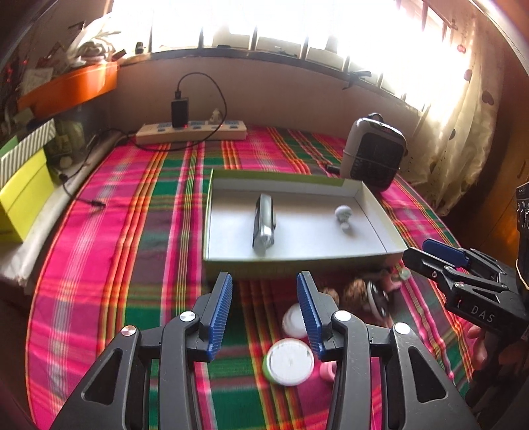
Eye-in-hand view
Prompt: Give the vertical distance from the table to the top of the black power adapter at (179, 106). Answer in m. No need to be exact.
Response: 0.09 meters.

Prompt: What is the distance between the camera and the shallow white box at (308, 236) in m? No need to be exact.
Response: 0.25 meters.

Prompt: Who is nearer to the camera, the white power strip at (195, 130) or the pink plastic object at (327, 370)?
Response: The pink plastic object.

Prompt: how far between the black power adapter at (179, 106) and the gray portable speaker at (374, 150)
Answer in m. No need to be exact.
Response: 0.40 meters.

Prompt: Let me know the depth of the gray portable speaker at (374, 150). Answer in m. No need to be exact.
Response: 0.30 meters.

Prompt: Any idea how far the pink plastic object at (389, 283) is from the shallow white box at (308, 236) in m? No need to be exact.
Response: 0.11 meters.

